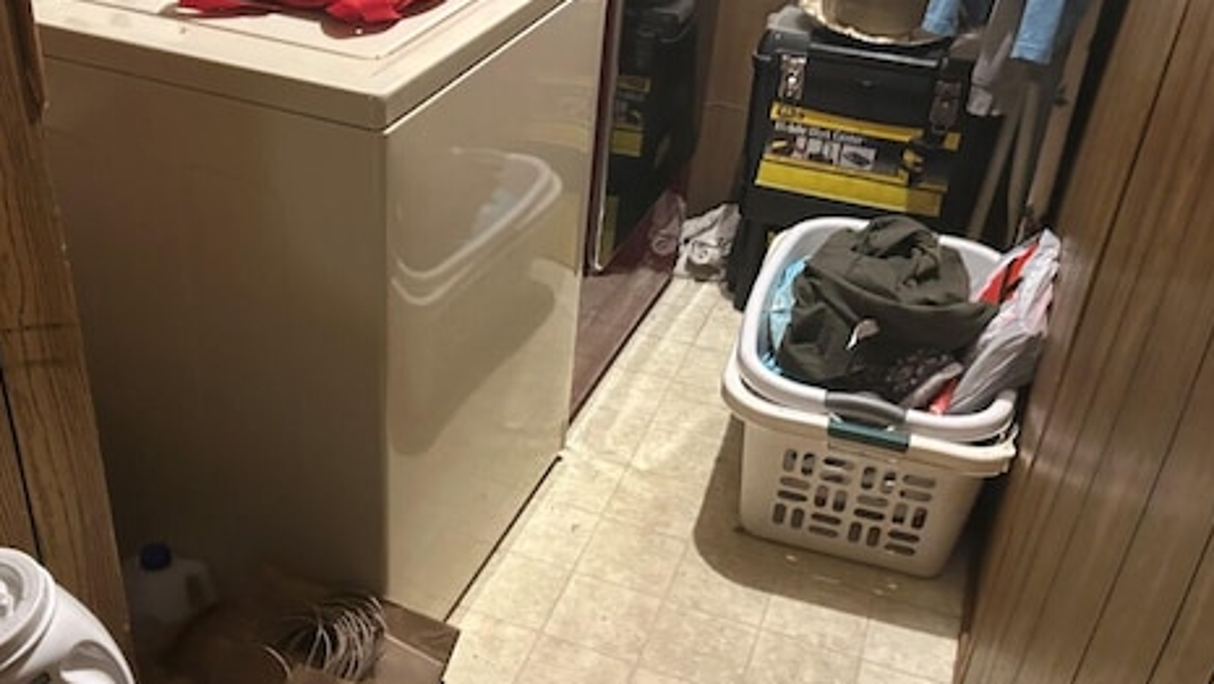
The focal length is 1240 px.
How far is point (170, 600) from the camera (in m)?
1.693
